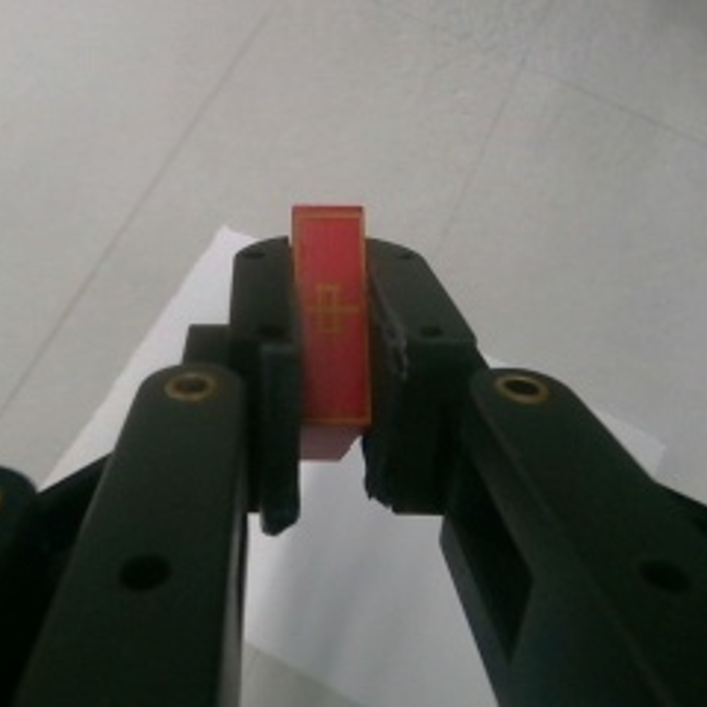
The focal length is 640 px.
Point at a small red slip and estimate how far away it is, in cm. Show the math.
Location: (331, 269)
Edge pixels: (327, 206), (337, 459)
Size in pixels = sqrt((337 - 327)^2 + (459 - 206)^2) = 253 px
Actual size ≈ 4.3 cm
Distance = focal length * actual size / size in pixels = 640 * 4.3 / 253 = 10.9 cm
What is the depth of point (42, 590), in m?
0.066
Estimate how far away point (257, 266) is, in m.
0.107
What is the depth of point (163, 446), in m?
0.069
